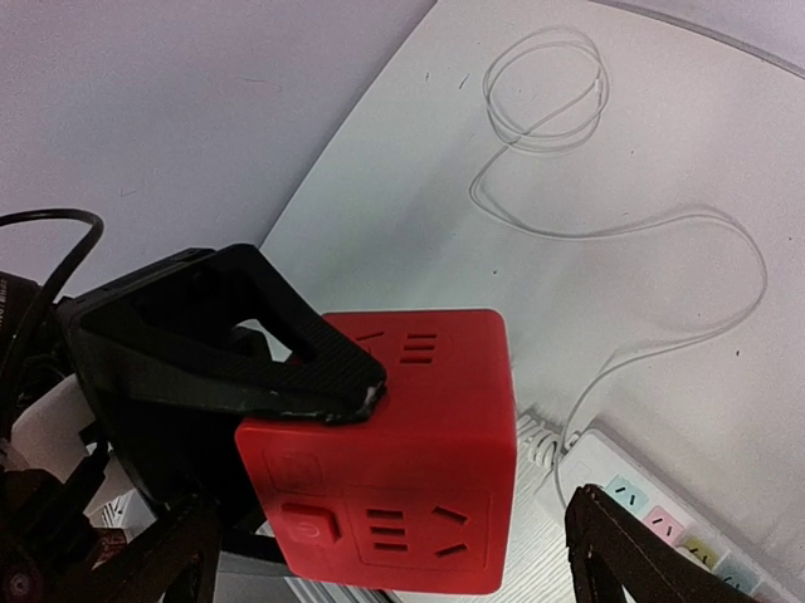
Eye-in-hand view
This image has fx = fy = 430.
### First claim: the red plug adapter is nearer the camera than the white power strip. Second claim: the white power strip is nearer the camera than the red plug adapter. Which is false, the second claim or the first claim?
the second claim

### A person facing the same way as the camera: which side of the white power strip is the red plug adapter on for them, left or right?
left

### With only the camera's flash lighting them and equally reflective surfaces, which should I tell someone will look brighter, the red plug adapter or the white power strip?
the red plug adapter

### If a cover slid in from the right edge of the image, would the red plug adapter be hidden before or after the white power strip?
after

